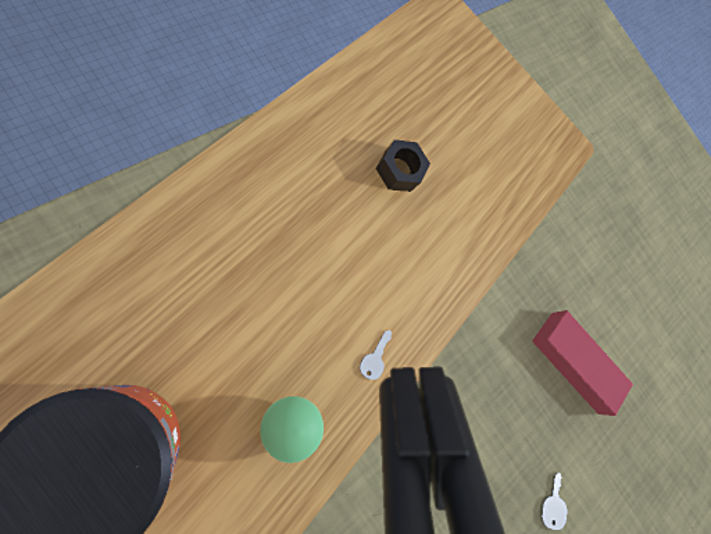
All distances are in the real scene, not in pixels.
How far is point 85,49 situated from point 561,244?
134.6 cm

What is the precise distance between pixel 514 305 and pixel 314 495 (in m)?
0.239

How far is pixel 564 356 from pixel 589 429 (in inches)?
3.06

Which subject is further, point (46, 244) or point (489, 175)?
point (489, 175)

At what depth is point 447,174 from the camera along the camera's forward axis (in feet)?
1.385

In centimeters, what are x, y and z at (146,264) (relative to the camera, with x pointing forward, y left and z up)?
(31.8, 14.9, 0.1)

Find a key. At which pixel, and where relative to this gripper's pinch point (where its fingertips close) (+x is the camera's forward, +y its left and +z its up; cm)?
(375, 359), offset (24.2, -0.1, -4.2)

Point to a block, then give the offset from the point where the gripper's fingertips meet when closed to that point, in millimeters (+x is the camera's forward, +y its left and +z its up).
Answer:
(583, 363), offset (288, -190, -56)

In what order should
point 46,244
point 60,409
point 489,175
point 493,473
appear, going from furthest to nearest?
point 489,175 > point 493,473 > point 46,244 > point 60,409

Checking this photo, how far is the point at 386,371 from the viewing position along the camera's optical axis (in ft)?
1.175

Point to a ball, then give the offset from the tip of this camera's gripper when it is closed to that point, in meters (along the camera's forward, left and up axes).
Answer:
(292,429), offset (0.172, 0.056, -0.072)

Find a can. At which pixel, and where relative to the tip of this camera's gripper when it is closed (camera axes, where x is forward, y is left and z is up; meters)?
[88,462], offset (0.078, 0.129, -0.052)

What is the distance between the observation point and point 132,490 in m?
0.193

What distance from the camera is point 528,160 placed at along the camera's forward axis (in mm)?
459

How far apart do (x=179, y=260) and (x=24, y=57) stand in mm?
1238

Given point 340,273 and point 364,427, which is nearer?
point 364,427

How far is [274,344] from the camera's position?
1.097 ft

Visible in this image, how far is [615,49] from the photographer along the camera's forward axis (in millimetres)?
551

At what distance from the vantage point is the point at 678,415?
0.449 m

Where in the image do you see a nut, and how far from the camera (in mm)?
[411, 160], 402 mm

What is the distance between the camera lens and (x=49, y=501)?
0.599 feet

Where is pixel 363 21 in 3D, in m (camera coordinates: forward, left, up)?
(1.550, -0.027, 0.853)
